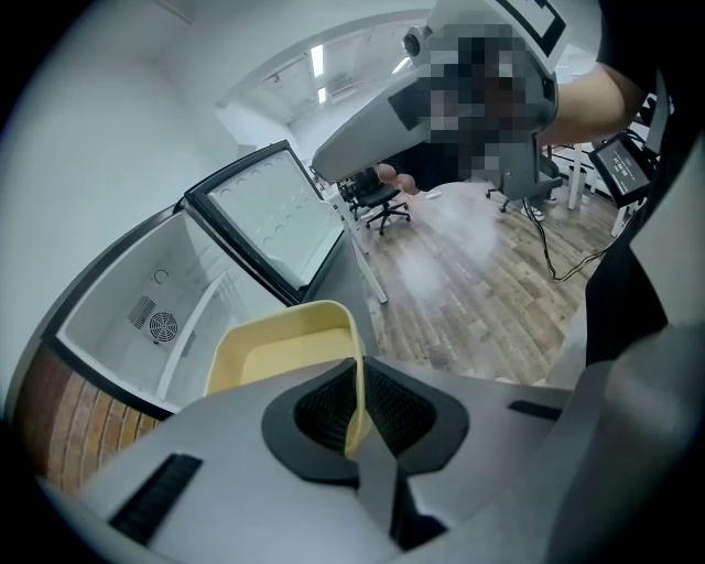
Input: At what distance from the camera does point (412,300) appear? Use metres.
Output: 1.273
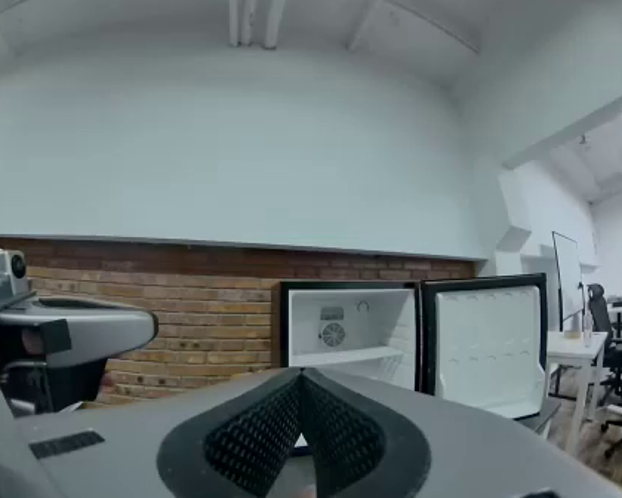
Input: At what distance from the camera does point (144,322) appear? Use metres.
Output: 0.126
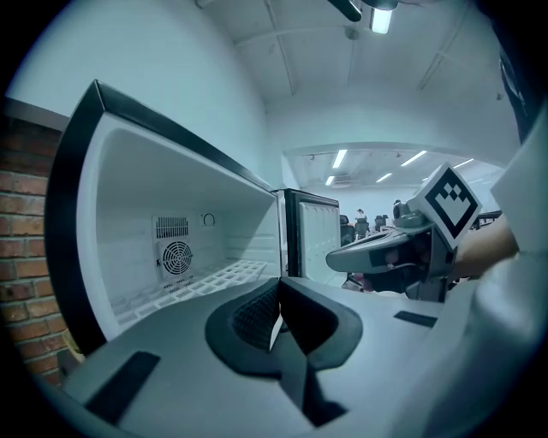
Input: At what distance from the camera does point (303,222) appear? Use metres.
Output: 0.397
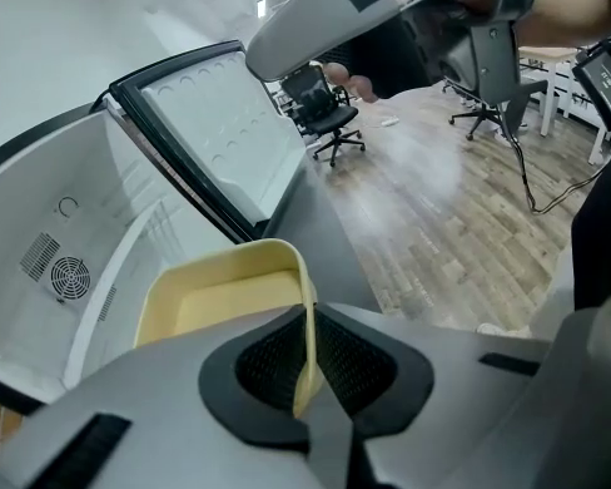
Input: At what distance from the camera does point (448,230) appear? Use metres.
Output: 1.031
